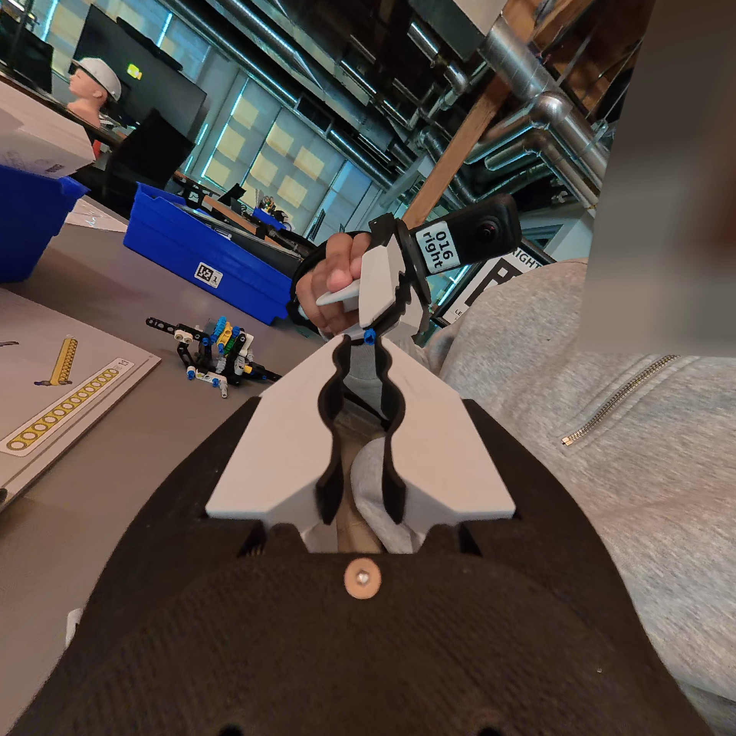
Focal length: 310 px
(1) please estimate depth for the spot at 431,401
A) 3.4 centimeters
B) 6.7 centimeters
C) 4.7 centimeters
D) 9.4 centimeters
Solution: D) 9.4 centimeters
(2) depth from camera for the spot at 519,178
A) 188.1 centimeters
B) 112.2 centimeters
C) 66.9 centimeters
D) 315.3 centimeters
Solution: D) 315.3 centimeters
(3) Please report the distance between the lens and the spot at 74,538.
A) 1.9 centimeters
B) 7.4 centimeters
C) 14.5 centimeters
D) 3.8 centimeters
Solution: C) 14.5 centimeters
